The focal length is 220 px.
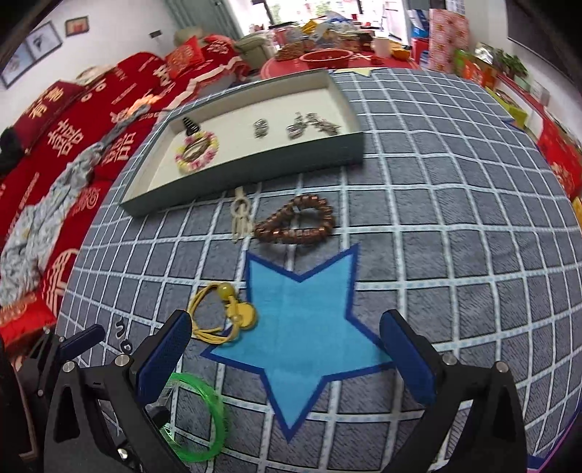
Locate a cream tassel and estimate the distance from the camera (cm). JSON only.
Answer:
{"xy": [240, 218], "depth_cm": 19.1}

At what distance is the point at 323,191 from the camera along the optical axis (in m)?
0.185

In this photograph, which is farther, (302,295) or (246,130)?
(246,130)

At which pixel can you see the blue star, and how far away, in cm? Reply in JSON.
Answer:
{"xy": [305, 327], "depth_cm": 13.8}

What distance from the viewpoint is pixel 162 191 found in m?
0.210

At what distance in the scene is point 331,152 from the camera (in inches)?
7.07

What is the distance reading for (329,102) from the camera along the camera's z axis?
0.259 metres

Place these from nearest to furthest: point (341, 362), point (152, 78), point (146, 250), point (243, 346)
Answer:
1. point (341, 362)
2. point (243, 346)
3. point (146, 250)
4. point (152, 78)

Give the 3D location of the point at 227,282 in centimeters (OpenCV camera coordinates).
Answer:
(-4.2, 2.5, 16.0)

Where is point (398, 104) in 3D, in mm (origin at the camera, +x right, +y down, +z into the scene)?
(153, -194, 228)

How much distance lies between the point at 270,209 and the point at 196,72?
1.780 metres

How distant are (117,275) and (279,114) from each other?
296 mm

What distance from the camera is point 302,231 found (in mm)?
157

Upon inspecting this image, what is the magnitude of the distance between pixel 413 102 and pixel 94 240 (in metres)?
0.544

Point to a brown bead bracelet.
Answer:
[298,222]

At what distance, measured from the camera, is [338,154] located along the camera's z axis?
0.592 feet

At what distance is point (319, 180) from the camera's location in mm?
193

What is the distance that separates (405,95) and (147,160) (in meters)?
0.402

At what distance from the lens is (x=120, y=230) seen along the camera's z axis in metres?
0.255

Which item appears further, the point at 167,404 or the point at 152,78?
the point at 152,78
